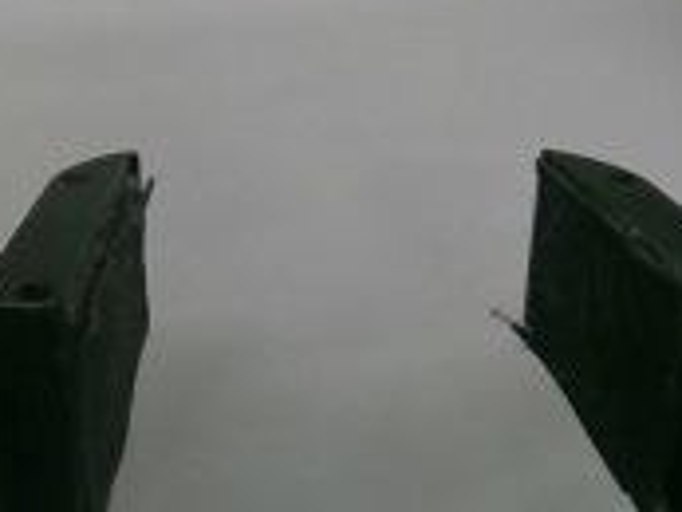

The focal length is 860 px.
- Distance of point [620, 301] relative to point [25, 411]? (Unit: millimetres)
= 55
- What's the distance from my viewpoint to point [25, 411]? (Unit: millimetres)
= 70
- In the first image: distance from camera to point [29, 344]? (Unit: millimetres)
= 68
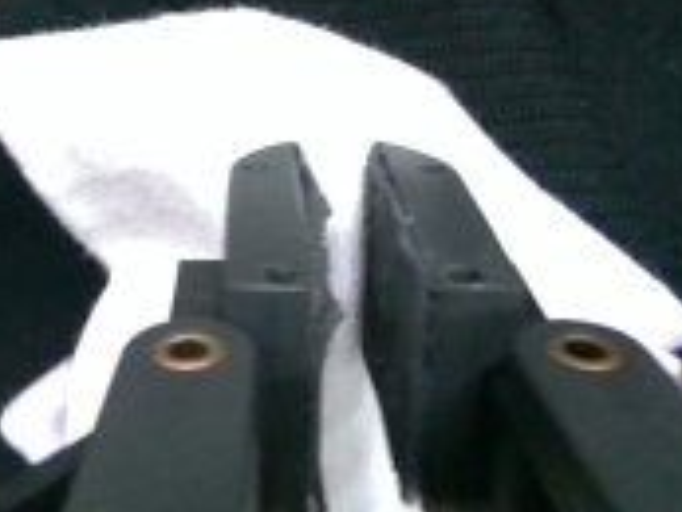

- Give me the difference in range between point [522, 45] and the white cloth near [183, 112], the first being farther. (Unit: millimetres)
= 36
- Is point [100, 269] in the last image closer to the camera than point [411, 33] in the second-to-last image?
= Yes
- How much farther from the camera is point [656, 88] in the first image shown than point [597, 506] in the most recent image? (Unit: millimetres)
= 114
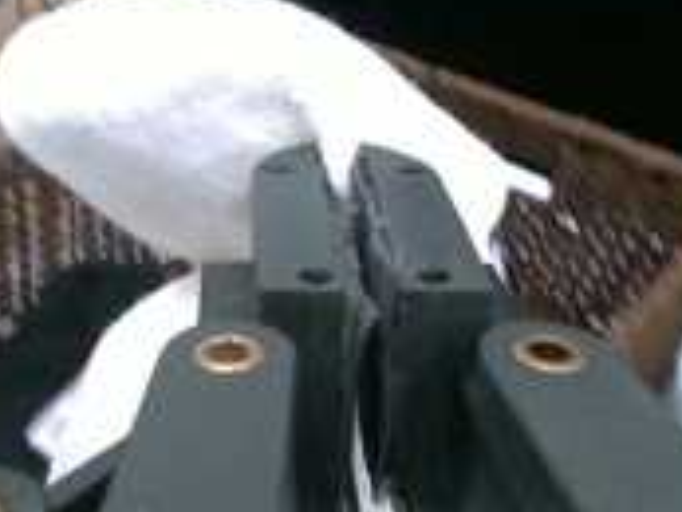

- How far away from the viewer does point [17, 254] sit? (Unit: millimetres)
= 421
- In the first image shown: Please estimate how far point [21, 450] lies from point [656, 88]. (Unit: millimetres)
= 145
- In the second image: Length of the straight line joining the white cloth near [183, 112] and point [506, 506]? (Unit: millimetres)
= 51
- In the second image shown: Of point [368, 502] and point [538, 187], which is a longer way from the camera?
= point [538, 187]
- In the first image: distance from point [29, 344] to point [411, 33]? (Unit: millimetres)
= 122
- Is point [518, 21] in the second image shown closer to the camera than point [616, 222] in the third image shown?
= Yes
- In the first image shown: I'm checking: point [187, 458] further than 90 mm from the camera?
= Yes
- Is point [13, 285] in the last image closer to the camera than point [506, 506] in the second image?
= No
